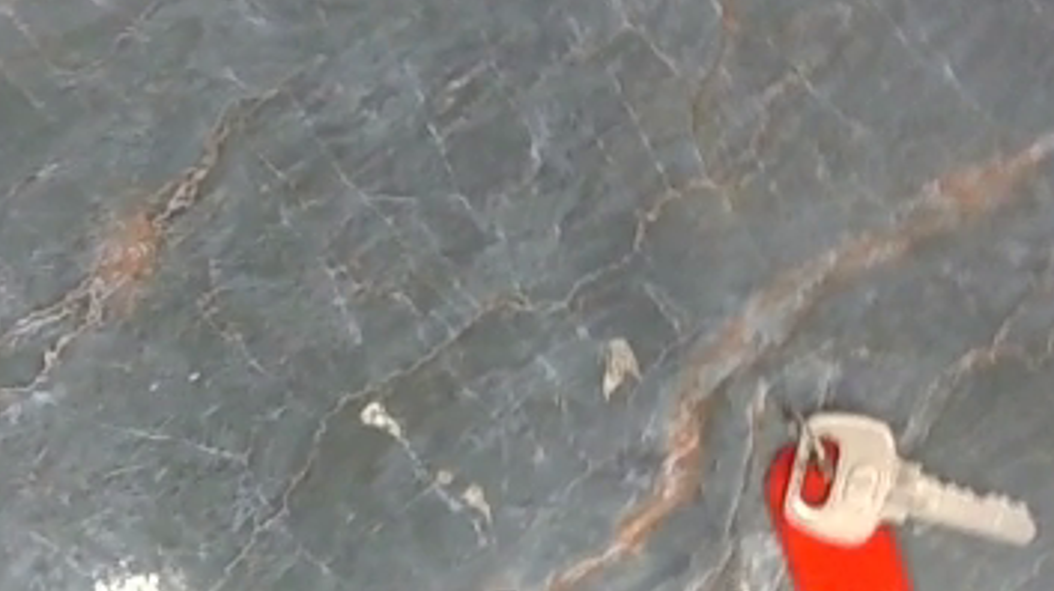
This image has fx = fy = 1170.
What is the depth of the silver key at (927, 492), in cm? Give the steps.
Physical size ≈ 4.9 cm
Endpoints: (793, 470), (1026, 509)
Size in the image = √((1026 − 793)² + (509 − 470)²) = 236 px
Distance from the camera = focal length × physical size ÷ size in the image = 1170 × 4.9 ÷ 236 = 24.3 cm
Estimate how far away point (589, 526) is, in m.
0.232
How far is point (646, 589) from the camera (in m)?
0.234
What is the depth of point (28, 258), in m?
0.220
